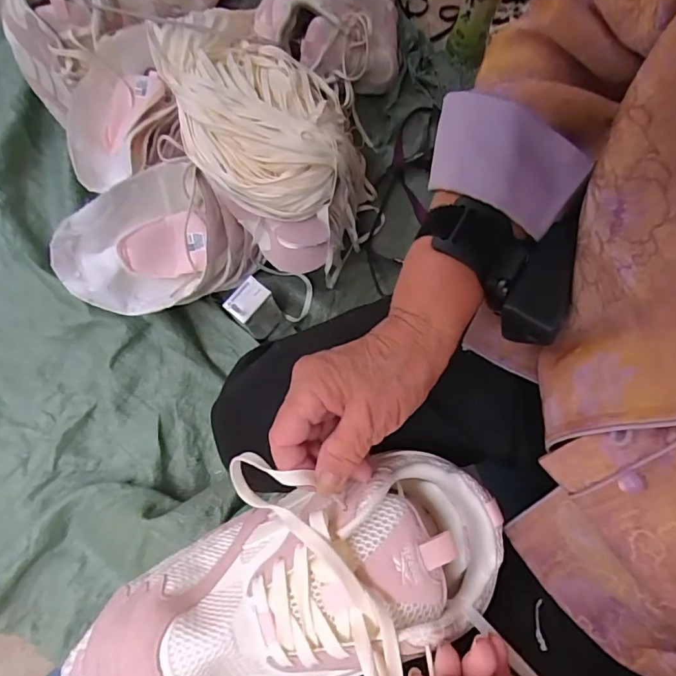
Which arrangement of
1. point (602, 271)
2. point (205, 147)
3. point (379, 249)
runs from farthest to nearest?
point (379, 249), point (205, 147), point (602, 271)

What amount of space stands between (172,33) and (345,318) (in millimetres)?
510

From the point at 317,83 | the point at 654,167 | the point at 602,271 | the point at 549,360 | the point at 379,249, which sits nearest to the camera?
the point at 654,167

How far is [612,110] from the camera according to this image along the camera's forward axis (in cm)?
26.0

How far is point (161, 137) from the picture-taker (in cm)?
64.4

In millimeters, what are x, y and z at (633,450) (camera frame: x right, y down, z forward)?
(132, 50, 210)

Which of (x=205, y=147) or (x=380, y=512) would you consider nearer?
(x=380, y=512)

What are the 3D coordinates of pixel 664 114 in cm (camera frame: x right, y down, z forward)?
(12.9, -8.9, 19.0)

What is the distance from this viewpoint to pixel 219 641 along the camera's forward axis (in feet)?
0.908

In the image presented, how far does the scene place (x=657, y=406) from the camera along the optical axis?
20.5 cm

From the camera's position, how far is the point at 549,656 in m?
0.284

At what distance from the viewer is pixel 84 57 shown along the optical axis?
26.66 inches

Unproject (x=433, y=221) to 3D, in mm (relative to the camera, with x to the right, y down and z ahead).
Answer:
(56, -67, 281)

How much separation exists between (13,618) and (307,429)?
2.150ft

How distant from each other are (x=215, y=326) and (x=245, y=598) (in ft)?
1.654

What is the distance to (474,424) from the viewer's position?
35.4cm

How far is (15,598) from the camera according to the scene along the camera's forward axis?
0.655 m

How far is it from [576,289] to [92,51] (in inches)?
28.29

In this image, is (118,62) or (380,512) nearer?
(380,512)

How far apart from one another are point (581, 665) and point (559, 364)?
0.593ft

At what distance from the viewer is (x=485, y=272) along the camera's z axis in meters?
0.276

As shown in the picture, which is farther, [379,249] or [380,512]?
[379,249]

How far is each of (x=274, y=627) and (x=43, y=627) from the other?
0.562m
